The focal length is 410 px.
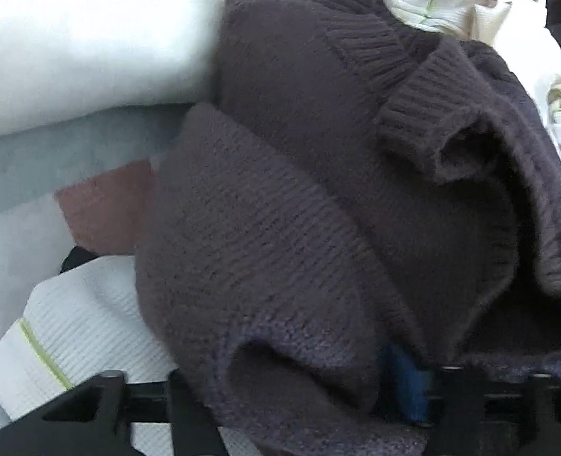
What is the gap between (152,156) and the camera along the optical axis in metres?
0.268

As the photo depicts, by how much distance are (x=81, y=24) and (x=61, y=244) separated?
120 mm

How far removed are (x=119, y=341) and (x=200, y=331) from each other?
96 mm

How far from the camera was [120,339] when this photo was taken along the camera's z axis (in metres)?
0.170

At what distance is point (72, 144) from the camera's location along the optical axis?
0.731ft

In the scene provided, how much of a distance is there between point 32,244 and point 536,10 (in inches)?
16.63

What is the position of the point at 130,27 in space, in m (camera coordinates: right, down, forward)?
(-0.085, -0.112, 0.196)

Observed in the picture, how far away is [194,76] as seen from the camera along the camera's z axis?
0.244 meters

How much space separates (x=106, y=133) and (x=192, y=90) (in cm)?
6.2

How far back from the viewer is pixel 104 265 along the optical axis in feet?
0.622

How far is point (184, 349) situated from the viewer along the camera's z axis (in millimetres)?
93

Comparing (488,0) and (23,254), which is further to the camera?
(488,0)

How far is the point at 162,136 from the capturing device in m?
0.277

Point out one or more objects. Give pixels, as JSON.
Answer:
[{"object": "dark purple-brown sweater", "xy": [318, 200]}]

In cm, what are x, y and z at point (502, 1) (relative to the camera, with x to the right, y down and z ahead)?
(18.7, -21.0, 28.3)

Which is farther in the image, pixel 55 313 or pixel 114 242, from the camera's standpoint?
pixel 114 242

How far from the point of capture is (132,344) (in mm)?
170

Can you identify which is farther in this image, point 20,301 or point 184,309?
point 20,301
